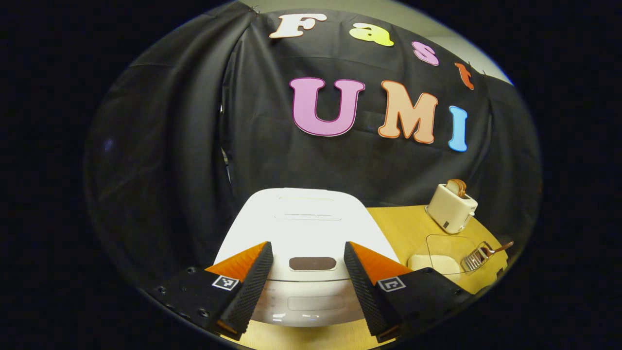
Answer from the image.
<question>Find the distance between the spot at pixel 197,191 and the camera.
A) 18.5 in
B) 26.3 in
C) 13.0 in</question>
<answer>A</answer>
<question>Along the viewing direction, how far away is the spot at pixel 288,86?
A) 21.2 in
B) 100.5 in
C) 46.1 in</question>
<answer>A</answer>
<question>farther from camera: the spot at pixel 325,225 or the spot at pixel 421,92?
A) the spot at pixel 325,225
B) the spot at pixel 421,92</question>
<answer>B</answer>
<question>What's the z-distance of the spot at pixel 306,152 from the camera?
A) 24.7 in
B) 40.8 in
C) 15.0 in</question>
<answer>A</answer>
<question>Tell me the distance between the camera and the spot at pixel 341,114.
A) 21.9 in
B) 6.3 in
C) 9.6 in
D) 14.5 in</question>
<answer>A</answer>
